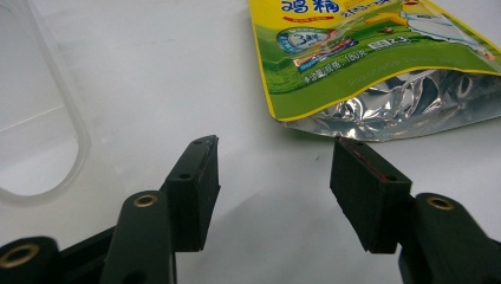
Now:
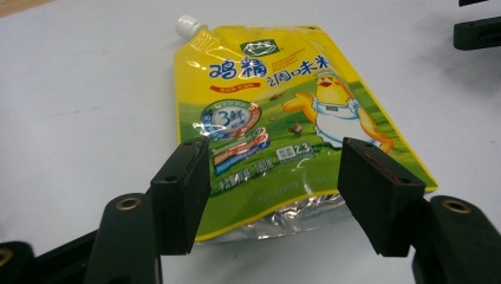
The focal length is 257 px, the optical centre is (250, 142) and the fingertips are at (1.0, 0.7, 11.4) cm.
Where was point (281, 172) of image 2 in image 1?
[377, 56]
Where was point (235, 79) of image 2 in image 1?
[308, 13]
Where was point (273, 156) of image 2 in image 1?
[365, 48]
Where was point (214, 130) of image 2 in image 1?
[291, 47]
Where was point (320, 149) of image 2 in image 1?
[419, 40]
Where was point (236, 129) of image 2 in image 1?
[315, 45]
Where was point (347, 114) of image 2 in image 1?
[442, 21]
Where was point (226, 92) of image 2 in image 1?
[299, 22]
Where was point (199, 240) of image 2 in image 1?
[280, 121]
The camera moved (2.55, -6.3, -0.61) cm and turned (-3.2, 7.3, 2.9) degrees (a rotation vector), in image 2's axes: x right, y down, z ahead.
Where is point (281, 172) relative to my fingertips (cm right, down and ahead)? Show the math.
In image 1: (377, 56)
Lens distortion: small
Corrected for the turn = (377, 56) rotated by (3.2, -7.3, -2.9) degrees = (336, 39)
Shift in y = 39 − 172 = -133 px
Pixels from centre = 39 − 142 = -103 px
Depth = (focal length × move down − pixels from centre × move ahead) / shift = (257 × (-6.3) − (-103) × (-0.61)) / (-133) = (-1619.1 − 62.83) / (-133) = -1681.93 / (-133) = 12.6 cm
Right of the camera = (x − centre x) × depth / focal length = (281 − 250) × 12.6 / 257 = 1.5 cm
Down from the camera = (y − centre y) × depth / focal length = (172 − 142) × 12.6 / 257 = 1.5 cm
From the fingertips = (right, down, depth) − fingertips = (1.5, 1.5, 12.6) − (1.0, 0.7, 11.4) = (0.5, 0.8, 1.2) cm
Between the fingers? maybe
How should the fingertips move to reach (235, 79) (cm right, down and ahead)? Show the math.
In image 1: (308, 13)
Lens distortion: small
Corrected for the turn = (308, 13) rotated by (3.2, -7.3, -2.9) degrees = (269, -5)
Shift in y = -5 − 79 = -84 px
Pixels from centre = -5 − 142 = -147 px
Depth = (focal length × move down − pixels from centre × move ahead) / shift = (257 × (-6.3) − (-147) × (-0.61)) / (-84) = (-1619.1 − 89.67) / (-84) = -1708.77 / (-84) = 20.3 cm
Right of the camera = (x − centre x) × depth / focal length = (235 − 250) × 20.3 / 257 = -1.2 cm
Down from the camera = (y − centre y) × depth / focal length = (79 − 142) × 20.3 / 257 = -5.0 cm
From the fingertips = (right, down, depth) − fingertips = (-1.2, -5.0, 20.3) − (1.0, 0.7, 11.4) = (-2.2, -5.7, 8.9) cm
Between the fingers? no
